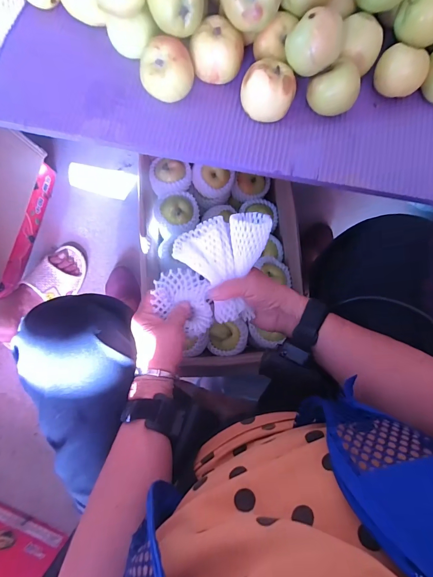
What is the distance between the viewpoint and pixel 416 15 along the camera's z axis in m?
0.348

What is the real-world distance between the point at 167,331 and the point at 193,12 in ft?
1.147

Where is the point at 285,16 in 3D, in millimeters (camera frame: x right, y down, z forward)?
(79, -308, 354)

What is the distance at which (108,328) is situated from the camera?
1.275 feet

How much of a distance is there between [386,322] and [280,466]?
0.226 metres

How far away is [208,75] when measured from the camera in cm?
38.1

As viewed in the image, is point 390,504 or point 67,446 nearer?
point 390,504

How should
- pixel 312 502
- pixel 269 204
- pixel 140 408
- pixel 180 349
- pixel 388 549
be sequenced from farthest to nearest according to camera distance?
1. pixel 269 204
2. pixel 180 349
3. pixel 140 408
4. pixel 312 502
5. pixel 388 549

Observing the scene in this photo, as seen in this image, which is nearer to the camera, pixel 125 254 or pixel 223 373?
pixel 223 373

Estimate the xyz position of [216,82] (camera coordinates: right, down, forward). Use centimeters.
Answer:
(0.0, -25.8, 39.1)

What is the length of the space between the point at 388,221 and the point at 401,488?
294 mm

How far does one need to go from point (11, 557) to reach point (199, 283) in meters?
0.669

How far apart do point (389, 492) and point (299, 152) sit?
0.361 m

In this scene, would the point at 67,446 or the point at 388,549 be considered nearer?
the point at 388,549

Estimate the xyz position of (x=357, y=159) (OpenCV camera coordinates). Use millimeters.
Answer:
(176, -162, 392)

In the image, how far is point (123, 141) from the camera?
0.395 metres

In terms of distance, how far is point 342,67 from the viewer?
0.351 meters

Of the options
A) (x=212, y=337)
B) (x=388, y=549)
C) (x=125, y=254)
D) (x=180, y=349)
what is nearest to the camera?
(x=388, y=549)

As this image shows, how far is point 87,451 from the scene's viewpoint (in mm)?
332

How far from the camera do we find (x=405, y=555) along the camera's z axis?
15.3cm

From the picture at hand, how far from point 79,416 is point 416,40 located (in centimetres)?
56.6

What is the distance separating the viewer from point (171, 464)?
0.336 metres

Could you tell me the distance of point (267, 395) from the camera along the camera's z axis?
0.452m
